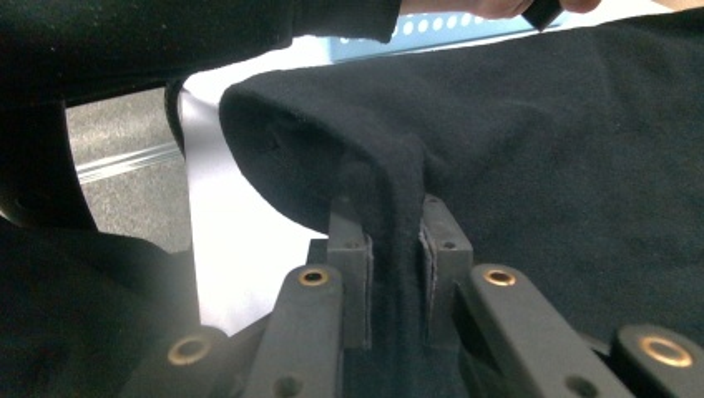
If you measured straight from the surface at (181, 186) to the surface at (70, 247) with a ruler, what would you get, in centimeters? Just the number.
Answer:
96.3
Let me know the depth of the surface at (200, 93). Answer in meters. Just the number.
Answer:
0.296
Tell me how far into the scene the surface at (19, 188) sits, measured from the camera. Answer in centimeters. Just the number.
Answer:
32.5
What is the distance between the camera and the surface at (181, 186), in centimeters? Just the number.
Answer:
117.6
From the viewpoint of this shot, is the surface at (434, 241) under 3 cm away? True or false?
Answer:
False.
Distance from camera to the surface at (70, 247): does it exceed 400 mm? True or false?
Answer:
False.
